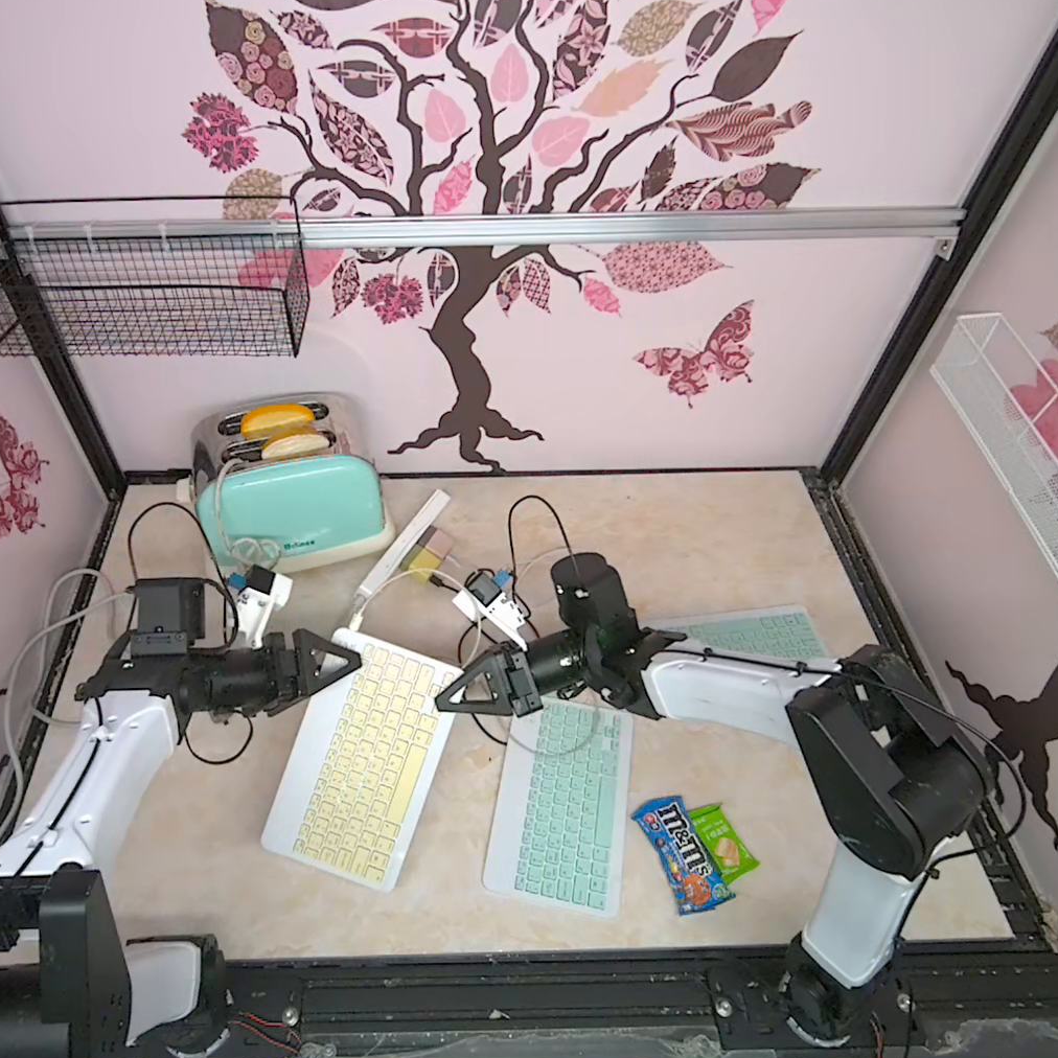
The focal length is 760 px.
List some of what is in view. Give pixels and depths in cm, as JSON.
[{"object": "white power strip cord", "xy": [49, 631], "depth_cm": 105.8}]
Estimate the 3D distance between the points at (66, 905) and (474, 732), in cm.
59.6
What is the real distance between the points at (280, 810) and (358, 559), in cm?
41.1
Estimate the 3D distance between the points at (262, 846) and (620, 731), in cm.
44.3
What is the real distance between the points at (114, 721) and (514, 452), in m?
0.822
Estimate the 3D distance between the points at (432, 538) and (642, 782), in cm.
44.1
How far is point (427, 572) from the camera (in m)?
1.087
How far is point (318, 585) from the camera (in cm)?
109.9
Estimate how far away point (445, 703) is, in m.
0.787
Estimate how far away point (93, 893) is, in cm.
42.5
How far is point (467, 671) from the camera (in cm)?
78.4
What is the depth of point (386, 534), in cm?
111.4
